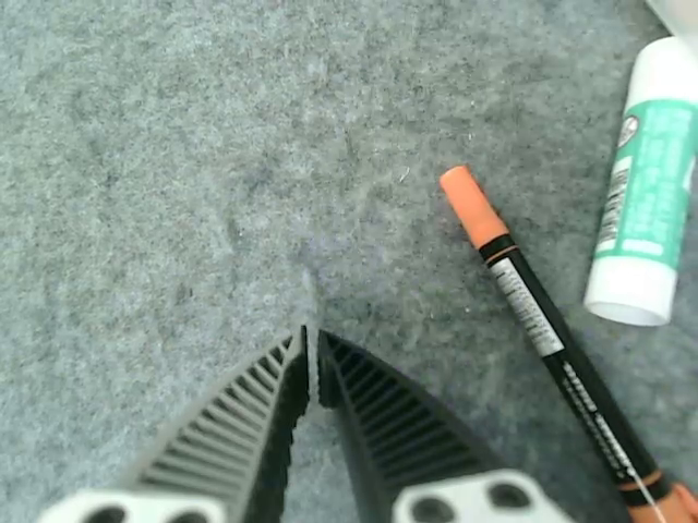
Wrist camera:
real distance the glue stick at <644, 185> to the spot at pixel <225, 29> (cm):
14.8
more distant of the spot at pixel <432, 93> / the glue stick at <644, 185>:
spot at pixel <432, 93>
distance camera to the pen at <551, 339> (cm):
13.0
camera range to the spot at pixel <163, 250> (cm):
16.0
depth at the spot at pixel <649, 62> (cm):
14.0
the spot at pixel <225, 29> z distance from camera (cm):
18.1
